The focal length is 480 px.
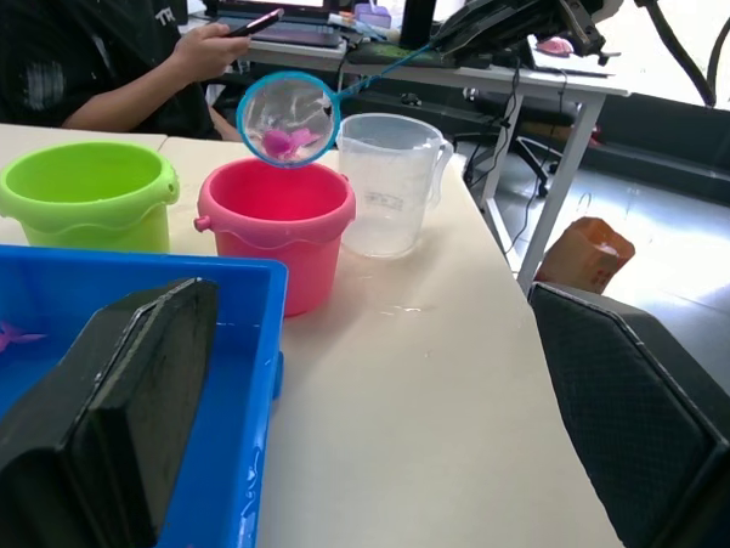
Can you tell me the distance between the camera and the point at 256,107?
345 mm

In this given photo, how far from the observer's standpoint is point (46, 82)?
31.56 inches

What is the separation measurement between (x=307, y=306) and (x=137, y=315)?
290 mm

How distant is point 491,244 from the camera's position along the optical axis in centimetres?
49.5

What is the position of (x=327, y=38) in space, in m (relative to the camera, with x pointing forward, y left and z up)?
(1.121, 0.090, 0.558)

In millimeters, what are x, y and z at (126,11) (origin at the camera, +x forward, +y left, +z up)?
(858, 436, 481)

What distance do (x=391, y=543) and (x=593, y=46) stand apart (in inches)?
11.93

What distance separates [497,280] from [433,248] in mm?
75

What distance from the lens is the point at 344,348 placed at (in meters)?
0.354

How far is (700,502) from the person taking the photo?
0.062 m

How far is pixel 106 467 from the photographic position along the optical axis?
61 mm

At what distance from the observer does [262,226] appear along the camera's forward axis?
11.89 inches

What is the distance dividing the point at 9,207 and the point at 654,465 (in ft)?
1.178

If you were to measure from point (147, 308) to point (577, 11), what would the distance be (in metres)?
0.318

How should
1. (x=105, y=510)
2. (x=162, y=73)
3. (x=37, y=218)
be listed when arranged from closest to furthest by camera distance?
(x=105, y=510), (x=37, y=218), (x=162, y=73)

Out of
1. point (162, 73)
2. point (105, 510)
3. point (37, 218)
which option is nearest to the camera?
point (105, 510)

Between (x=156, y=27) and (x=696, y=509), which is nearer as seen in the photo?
(x=696, y=509)

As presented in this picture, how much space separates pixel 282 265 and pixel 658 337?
24.3 centimetres

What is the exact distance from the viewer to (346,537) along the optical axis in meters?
0.236

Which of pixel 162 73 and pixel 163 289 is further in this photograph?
pixel 162 73

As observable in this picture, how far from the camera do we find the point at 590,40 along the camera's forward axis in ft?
0.935

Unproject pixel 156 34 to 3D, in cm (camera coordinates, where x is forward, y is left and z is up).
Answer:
(91.3, 40.7, 46.5)

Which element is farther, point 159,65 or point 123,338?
point 159,65
